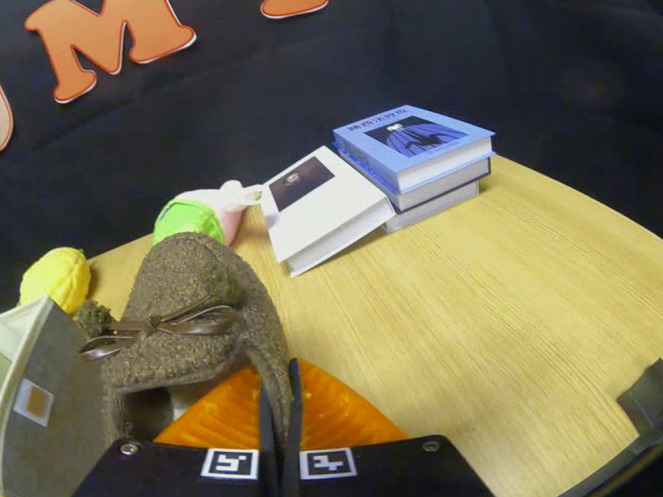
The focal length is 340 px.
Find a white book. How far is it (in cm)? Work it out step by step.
Position in the image: (327, 207)
Edge pixels: (270, 238), (364, 177)
Apparent span = √((364 - 270)² + (238 - 177)²) = 112 px
Real span ≈ 16.2 cm
Distance from the camera = focal length × real span / apparent span = 340 × 16.2 / 112 = 49.2 cm
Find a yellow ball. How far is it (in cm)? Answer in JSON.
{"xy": [57, 279], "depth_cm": 47.7}
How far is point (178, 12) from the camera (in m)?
0.560
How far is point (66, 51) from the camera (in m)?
0.540
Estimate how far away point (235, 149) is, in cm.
74.1
